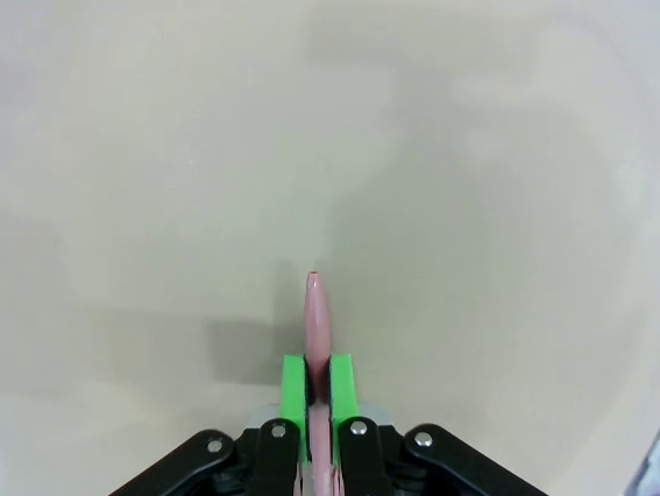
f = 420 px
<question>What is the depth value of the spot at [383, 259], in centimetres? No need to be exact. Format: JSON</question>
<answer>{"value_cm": 15}</answer>
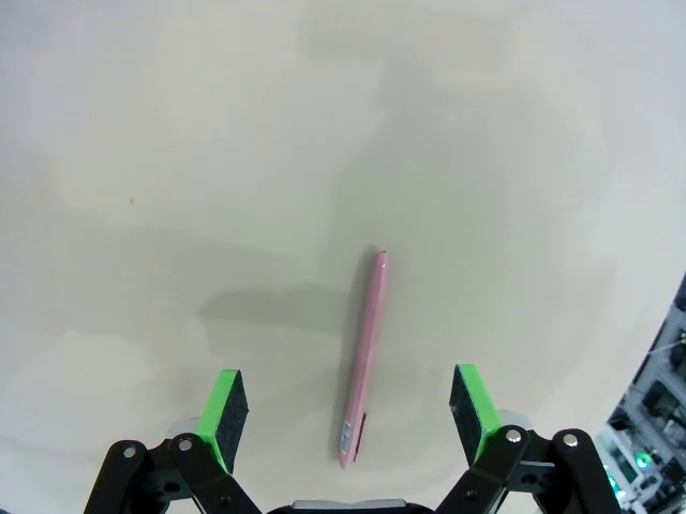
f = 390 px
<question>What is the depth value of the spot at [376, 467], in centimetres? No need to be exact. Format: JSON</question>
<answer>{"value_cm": 23}</answer>
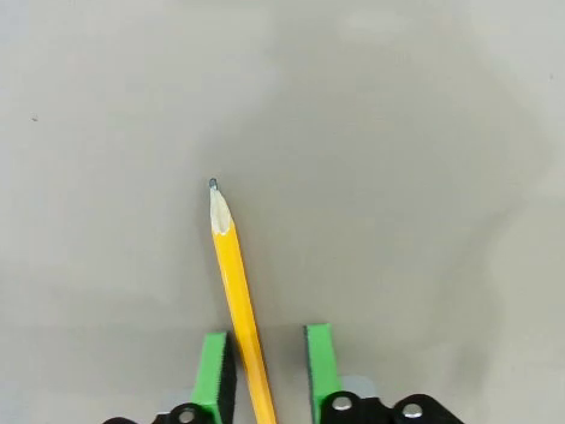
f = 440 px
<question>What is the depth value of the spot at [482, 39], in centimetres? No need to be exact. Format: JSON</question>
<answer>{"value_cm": 12}</answer>
